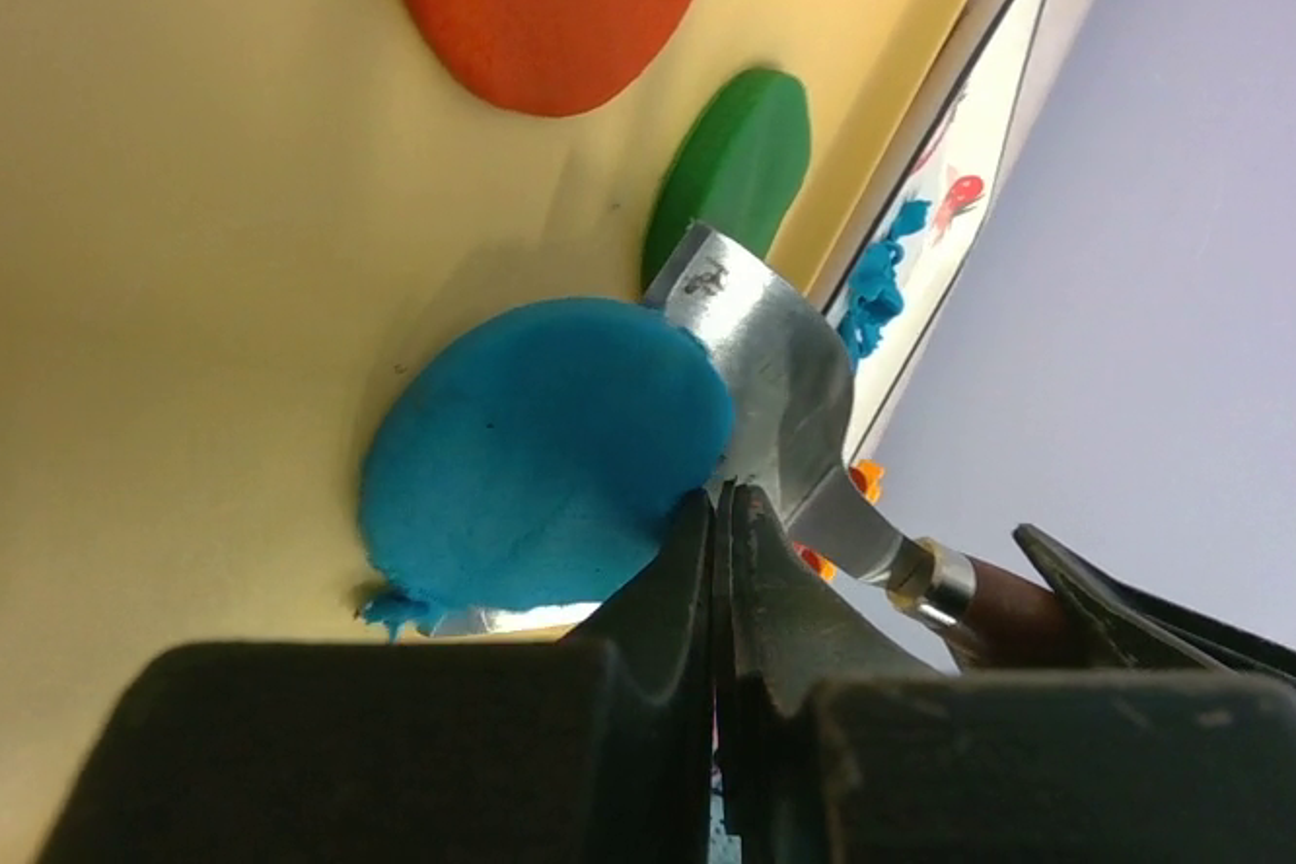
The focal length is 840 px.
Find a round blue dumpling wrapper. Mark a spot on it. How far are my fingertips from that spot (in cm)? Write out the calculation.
Where the fingertips would meet: at (730, 506), depth ≈ 14.9 cm
Round blue dumpling wrapper: at (553, 434), depth ≈ 12.5 cm
Ahead = object depth − fingertip depth = 12.5 − 14.9 = -2.4 cm
Right of the fingertips ≈ -2.6 cm
Down from the fingertips ≈ -1.4 cm
Total distance = √(ahead² + right² + down²) = √((-2.4)² + (-2.6)² + (-1.4)²) = 3.8 cm
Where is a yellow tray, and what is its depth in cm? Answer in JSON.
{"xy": [220, 207], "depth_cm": 7.7}
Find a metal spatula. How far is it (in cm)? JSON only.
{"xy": [719, 290], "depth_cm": 13.8}
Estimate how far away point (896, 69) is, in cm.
23.1
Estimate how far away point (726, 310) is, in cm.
14.1
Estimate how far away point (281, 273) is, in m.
0.087
